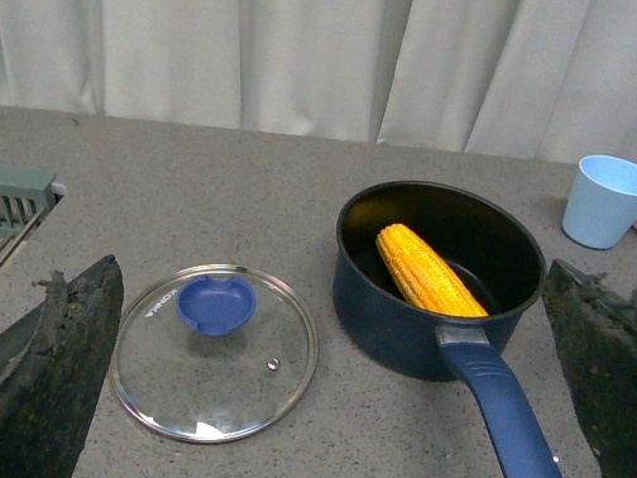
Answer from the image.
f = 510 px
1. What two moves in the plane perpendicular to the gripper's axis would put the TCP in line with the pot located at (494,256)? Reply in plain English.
To line the gripper up with the pot located at (494,256) in its own frame, it should move 7.3 in right and 8.8 in down.
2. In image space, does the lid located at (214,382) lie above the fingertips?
No.
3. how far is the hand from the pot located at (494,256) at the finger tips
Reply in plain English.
Something like 16.1 in.
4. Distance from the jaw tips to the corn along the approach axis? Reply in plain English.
Approximately 9.2 in.
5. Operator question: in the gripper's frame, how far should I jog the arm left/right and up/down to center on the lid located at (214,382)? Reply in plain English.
It's 2.5 in left and 10.3 in down in the gripper's frame.
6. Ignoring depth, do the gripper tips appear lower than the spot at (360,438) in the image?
No.
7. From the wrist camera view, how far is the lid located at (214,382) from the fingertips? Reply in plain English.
About 12.8 in.
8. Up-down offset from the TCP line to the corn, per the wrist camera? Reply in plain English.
Looks like 8.2 in down.
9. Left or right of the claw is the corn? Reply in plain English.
Easy: right.
